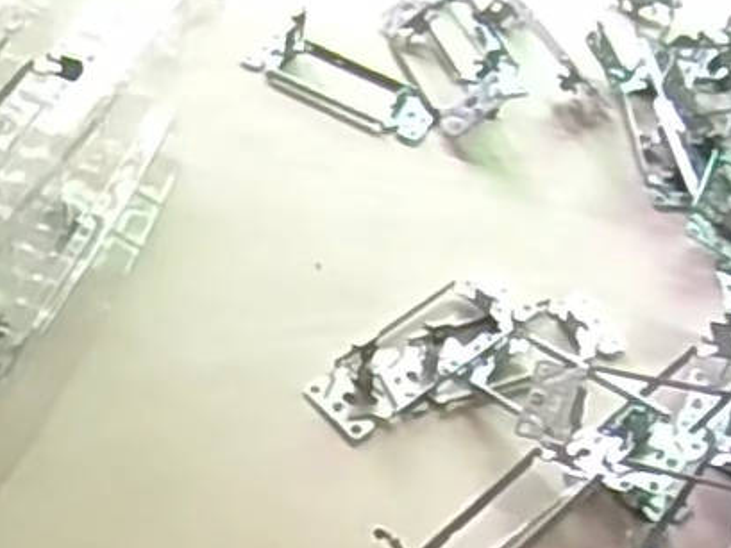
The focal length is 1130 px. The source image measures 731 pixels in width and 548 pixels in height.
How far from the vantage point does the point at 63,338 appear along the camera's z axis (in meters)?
0.448

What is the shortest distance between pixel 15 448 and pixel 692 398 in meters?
0.263

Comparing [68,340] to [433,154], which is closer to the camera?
[68,340]

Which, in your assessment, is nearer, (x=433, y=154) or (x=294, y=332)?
(x=294, y=332)

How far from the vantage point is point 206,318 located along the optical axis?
1.539ft

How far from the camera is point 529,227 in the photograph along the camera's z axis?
53.3 cm

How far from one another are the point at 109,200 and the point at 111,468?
0.127 metres

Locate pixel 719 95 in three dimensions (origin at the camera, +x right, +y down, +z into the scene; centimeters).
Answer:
(18.4, -9.3, 60.0)

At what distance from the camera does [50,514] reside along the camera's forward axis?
0.406 meters

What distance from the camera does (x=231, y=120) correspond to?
1.800ft

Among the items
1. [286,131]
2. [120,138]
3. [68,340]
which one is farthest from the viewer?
[286,131]

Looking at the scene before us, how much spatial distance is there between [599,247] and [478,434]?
0.126 meters

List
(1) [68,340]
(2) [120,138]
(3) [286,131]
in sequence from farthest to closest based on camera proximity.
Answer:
1. (3) [286,131]
2. (2) [120,138]
3. (1) [68,340]

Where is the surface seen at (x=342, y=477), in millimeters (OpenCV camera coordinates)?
(-9, 78, 432)

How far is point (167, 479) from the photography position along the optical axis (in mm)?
424

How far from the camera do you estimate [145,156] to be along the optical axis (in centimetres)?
50.5

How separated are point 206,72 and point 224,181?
77 millimetres

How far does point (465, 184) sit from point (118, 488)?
22.8 centimetres

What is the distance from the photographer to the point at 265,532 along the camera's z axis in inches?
16.33

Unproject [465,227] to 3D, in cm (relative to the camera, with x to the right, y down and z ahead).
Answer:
(4.6, -2.2, 52.7)

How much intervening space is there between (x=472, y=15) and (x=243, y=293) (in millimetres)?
228

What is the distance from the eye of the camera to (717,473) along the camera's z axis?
0.441m

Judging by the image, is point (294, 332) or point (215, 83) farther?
point (215, 83)
